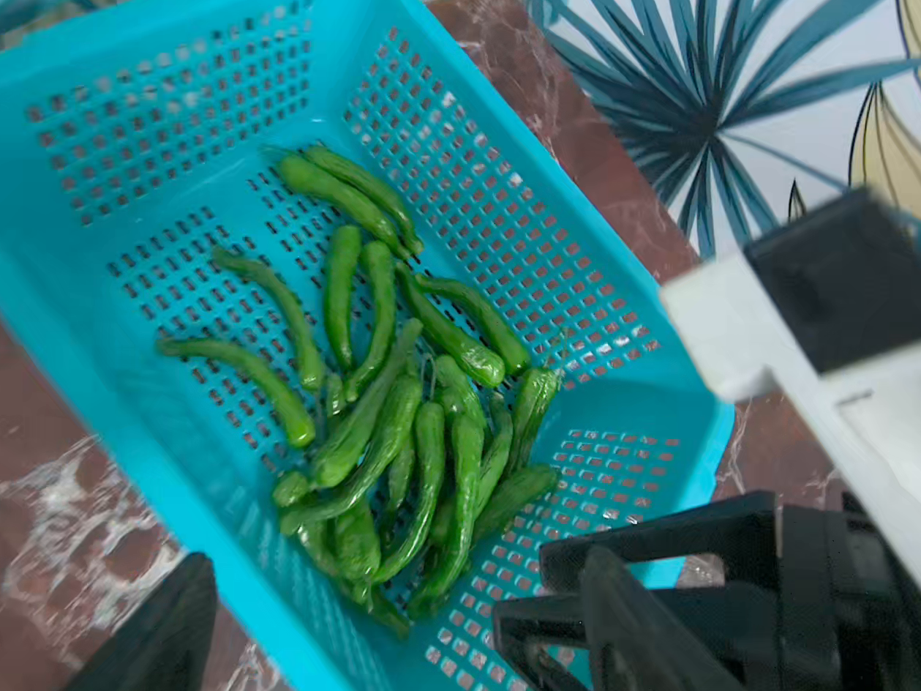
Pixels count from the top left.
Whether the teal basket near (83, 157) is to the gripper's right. no
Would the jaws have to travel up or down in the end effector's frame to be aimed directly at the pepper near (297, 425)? down
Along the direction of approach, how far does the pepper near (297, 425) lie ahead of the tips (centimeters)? 15.5 cm
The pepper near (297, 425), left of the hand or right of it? left
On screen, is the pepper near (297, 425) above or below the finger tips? above
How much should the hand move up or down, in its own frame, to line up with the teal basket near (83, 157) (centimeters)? up: 3.3 cm
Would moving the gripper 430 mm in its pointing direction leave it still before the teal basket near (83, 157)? no
